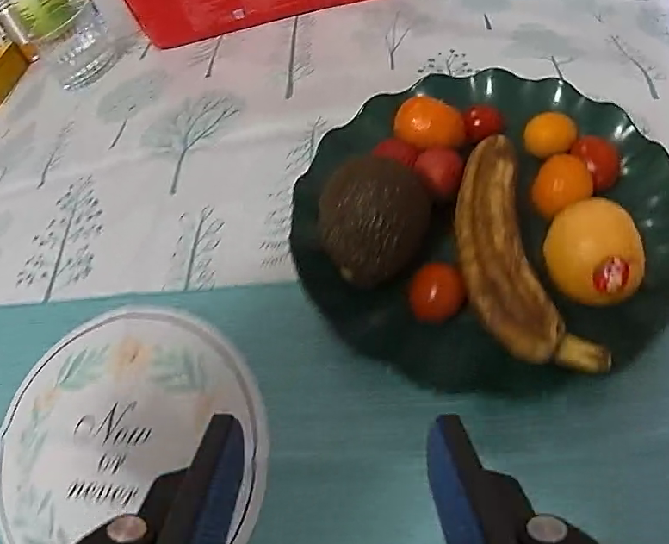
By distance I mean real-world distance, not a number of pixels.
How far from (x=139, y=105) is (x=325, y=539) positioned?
42.8cm

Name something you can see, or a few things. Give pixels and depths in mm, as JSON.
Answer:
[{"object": "fruit-filled green plate", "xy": [660, 181], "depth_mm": 273}]

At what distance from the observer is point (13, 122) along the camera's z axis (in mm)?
547

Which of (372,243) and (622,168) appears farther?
(622,168)

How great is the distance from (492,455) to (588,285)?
9.6 centimetres

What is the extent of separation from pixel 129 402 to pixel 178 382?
3.6 centimetres

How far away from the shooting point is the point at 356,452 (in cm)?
25.6

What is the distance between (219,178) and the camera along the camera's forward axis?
15.33 inches

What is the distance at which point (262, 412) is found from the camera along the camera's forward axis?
279 millimetres

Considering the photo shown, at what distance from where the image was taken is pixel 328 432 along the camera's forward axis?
265mm

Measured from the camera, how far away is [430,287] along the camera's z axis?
26.9cm

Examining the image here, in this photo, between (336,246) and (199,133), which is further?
(199,133)

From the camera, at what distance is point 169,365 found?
0.308 m

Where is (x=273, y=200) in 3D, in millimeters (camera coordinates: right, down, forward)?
(-43, -50, 364)

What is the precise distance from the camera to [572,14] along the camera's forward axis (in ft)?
1.388

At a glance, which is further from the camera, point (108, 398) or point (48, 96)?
point (48, 96)

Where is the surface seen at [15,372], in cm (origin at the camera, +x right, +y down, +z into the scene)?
(-23.6, 7.3, 33.2)

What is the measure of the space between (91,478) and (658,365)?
331 mm
